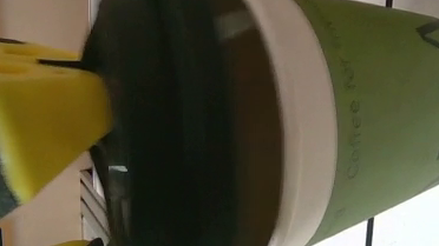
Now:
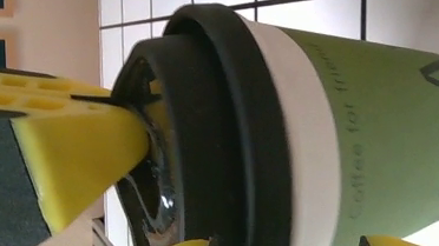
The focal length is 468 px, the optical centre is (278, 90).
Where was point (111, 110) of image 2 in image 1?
moved
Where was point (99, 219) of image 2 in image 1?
[87, 171]
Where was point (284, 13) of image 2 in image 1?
out of view
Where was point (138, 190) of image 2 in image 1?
moved
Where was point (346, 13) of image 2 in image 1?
out of view
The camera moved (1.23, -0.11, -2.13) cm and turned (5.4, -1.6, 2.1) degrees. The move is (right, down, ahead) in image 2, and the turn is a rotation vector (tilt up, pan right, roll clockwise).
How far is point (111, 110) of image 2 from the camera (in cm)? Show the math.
Same point in image 1: it moved, so can't triangulate
Depth ≈ 14.0 cm
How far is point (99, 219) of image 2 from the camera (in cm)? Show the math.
Same point in image 1: (87, 171)
Lens distortion: small
With the camera's turn undone = (87, 171) rotated by (-5.4, 1.6, -2.1) degrees = (102, 223)
Parallax in y = 223 - 219 = 4 px, too small to triangulate
Depth ≈ 72.0 cm
